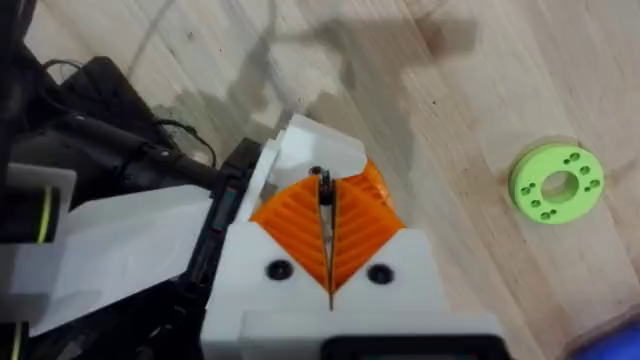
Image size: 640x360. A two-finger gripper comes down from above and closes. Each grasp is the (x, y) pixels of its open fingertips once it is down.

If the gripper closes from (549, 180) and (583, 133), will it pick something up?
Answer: Yes

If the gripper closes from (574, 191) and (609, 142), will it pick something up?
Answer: No

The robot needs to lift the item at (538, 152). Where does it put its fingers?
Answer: [[553, 179], [588, 140]]

